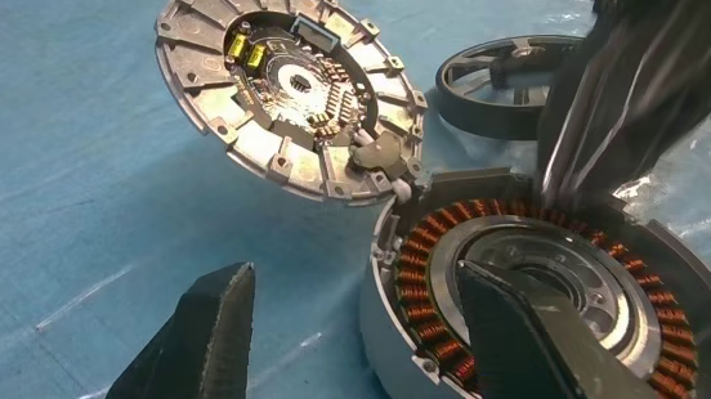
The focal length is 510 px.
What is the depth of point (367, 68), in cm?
17.9
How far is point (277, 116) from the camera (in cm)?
15.0
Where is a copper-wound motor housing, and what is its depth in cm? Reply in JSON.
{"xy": [631, 279], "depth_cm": 13.9}
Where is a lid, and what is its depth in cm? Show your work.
Pixel: (274, 71)
Endpoints: (170, 3), (420, 170)
Apparent size = √((420 − 170)² + (170 − 3)²) = 301 px
Actual size ≈ 8.9 cm
Depth = focal length × actual size ÷ apparent size = 510 × 8.9 ÷ 301 = 15.1 cm
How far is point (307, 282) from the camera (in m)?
0.166
